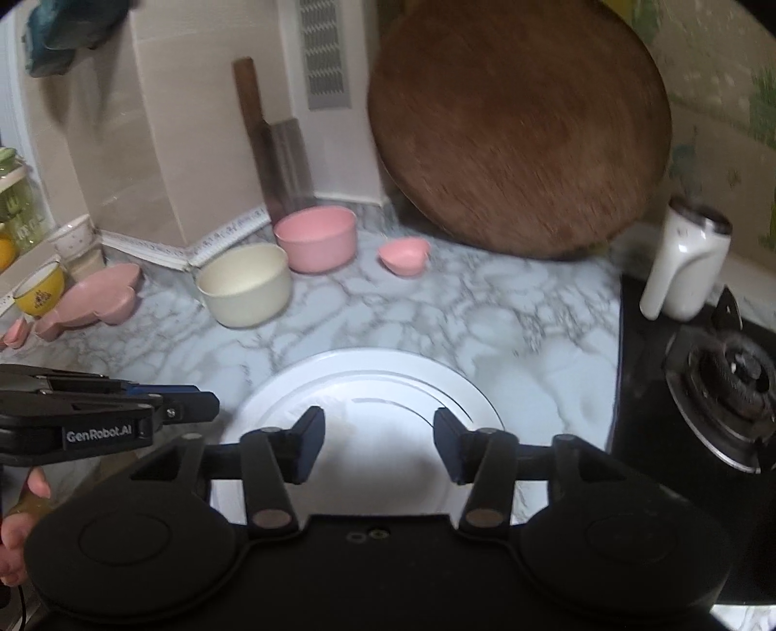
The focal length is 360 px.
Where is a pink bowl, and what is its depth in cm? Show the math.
Position in the image: (319, 241)
Endpoints: (283, 250), (355, 228)
Size in the image = √((355 - 283)² + (250 - 228)²) = 75 px
True size ≈ 9.6 cm
Distance from the camera = focal length · true size / size in the image = 360 · 9.6 / 75 = 46.1 cm
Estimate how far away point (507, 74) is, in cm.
31.2
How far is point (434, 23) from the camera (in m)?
0.298
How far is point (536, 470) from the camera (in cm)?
8.2
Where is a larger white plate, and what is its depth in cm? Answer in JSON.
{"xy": [378, 463], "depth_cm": 24.9}
